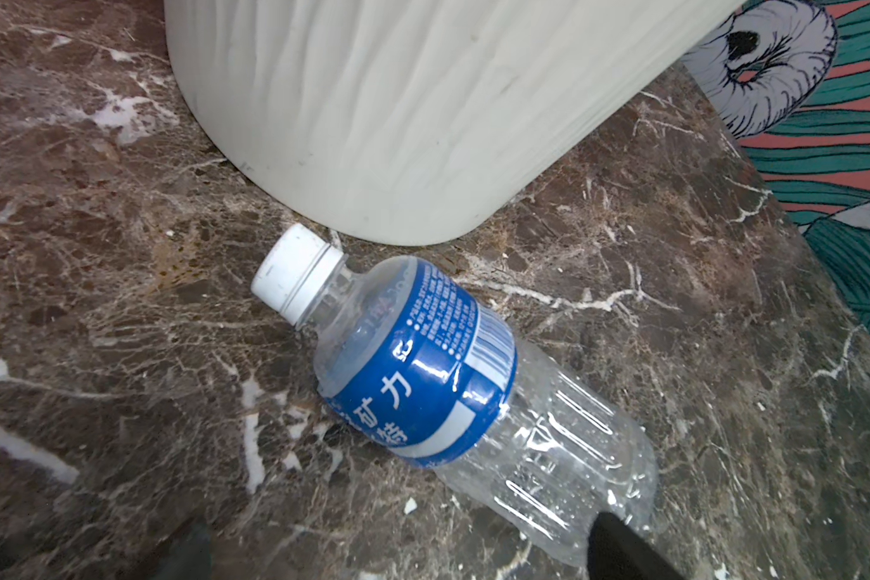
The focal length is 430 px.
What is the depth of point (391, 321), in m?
0.135
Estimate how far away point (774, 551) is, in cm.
26.2
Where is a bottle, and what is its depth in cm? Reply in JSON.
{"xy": [428, 375], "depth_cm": 13.5}
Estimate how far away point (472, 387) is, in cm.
13.7
